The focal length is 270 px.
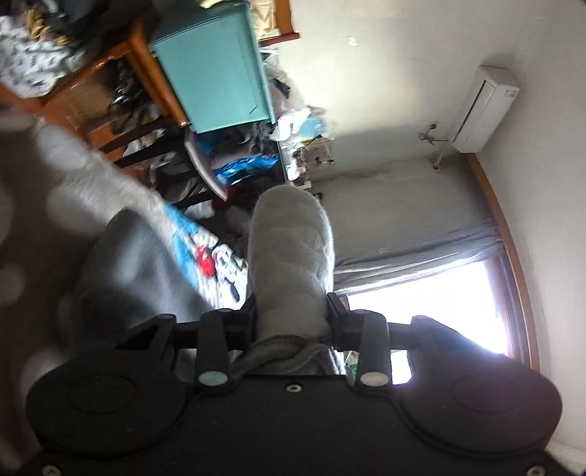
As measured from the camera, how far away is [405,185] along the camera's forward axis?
2.136m

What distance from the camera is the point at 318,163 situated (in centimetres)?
174.9

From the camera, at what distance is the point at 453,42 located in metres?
1.035

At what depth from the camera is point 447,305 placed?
1.854m

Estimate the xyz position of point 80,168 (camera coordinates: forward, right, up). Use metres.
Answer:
(0.238, -0.247, 0.078)

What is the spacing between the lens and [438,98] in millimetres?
1474

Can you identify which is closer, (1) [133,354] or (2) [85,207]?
(1) [133,354]

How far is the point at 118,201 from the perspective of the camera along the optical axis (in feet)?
0.971

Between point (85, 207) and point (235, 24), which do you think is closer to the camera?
point (85, 207)

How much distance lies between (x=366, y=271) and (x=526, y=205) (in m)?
1.399

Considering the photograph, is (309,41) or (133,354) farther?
(309,41)

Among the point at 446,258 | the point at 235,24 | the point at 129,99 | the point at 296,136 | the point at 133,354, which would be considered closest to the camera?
the point at 133,354

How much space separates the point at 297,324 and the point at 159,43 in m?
0.786

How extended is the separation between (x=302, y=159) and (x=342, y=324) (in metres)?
1.725

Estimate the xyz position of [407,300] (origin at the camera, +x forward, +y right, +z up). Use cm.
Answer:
(190.7, 85.2, -48.5)

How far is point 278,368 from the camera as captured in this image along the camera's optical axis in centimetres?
9.2

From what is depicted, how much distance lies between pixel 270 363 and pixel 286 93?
46.43 inches

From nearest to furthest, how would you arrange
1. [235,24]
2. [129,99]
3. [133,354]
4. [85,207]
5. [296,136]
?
[133,354] → [85,207] → [235,24] → [129,99] → [296,136]

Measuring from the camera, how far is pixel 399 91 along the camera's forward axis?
1409 mm

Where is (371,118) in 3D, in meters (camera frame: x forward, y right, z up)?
(1.630, 0.504, 0.768)

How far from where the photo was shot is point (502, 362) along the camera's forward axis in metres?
0.054

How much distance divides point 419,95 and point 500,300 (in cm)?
172.4

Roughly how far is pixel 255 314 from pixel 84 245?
0.223 meters
